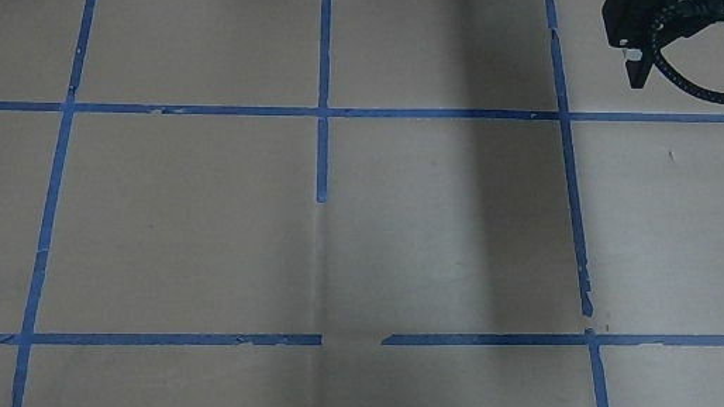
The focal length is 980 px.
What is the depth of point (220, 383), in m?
0.829
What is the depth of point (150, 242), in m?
0.894
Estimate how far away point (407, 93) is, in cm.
98.5
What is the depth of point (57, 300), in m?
0.861
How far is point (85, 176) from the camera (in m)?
0.920
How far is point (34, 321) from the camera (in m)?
0.851
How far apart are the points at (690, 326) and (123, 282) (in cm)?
50.6
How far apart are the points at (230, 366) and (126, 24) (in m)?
0.395
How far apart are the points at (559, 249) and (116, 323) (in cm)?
40.3
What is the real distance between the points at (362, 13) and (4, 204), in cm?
40.3
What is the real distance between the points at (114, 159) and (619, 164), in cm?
48.4
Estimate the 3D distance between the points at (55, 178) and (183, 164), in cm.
11.8
